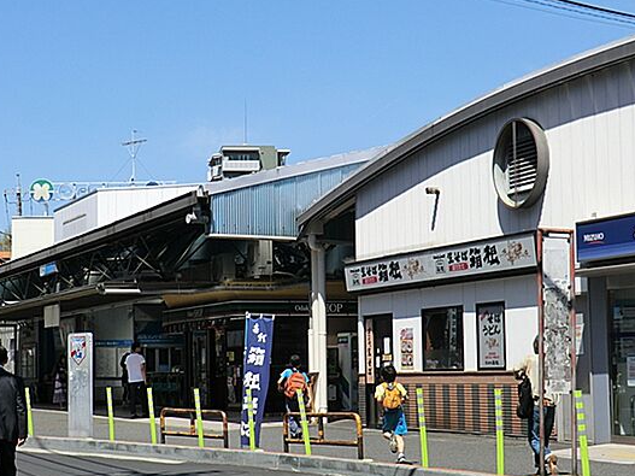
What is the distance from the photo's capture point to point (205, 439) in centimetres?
2381

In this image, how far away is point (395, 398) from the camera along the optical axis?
17274 mm

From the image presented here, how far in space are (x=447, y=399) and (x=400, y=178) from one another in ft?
16.5

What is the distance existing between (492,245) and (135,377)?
1202cm

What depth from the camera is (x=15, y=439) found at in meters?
12.9

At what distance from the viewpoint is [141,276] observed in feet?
104

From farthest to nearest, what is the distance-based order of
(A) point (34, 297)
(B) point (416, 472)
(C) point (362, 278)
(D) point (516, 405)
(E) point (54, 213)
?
(E) point (54, 213), (A) point (34, 297), (C) point (362, 278), (D) point (516, 405), (B) point (416, 472)

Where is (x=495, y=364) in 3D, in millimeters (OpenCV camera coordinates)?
(3391, 2406, 22544)

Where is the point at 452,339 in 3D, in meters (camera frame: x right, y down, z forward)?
(2.74, 2.05, 24.04)

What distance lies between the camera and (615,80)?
1960 centimetres

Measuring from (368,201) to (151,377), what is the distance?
48.0ft

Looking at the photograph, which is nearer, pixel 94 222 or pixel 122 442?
pixel 122 442

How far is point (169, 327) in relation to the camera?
1498 inches

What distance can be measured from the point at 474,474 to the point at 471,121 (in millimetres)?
9769

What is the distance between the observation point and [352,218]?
29.9m

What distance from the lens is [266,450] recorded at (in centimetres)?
2083

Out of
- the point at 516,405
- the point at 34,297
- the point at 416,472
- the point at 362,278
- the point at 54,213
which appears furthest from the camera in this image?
the point at 54,213

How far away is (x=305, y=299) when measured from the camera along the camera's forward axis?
1289 inches

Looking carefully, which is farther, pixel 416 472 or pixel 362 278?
pixel 362 278

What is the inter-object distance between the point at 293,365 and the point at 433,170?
5.19 metres

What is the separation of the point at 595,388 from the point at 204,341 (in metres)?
17.9

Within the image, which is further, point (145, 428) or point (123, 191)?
point (123, 191)

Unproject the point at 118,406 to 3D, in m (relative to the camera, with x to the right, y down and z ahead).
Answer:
(-6.70, 5.69, 39.77)
